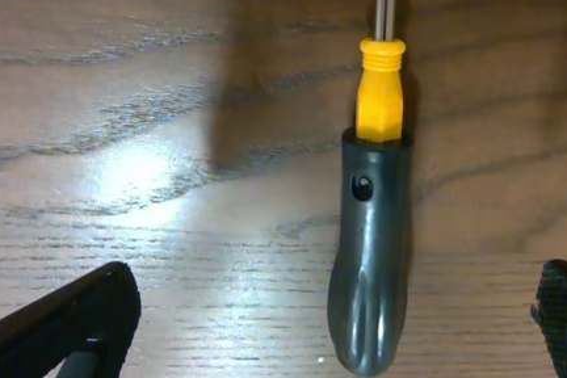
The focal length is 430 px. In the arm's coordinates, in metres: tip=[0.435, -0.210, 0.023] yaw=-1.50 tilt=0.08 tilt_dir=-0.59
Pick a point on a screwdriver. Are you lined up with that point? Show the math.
Screwdriver: at (366, 292)
Spot straight below the gripper: (323, 216)
Error right in the picture: about 0.010 m
Error up in the picture: about -0.012 m
Picture right, in the arm's axes = (cos(yaw), sin(yaw)) = (cos(-1.50), sin(-1.50)) = (0.071, -0.997)
Picture up, in the arm's axes = (-sin(yaw), cos(yaw)) = (0.997, 0.071)
Move = error right * picture right + error up * picture up = 0.010 * (0.071, -0.997) + (-0.012) * (0.997, 0.071) = (-0.011, -0.011) m
New position = tip + move = (0.435, -0.210) + (-0.011, -0.011) = (0.424, -0.221) m
Distance to move = sqrt((-0.011)^2 + (-0.011)^2) = 0.016 m
Lined up (within 0.02 m)? 0.016 < 0.02, so yes
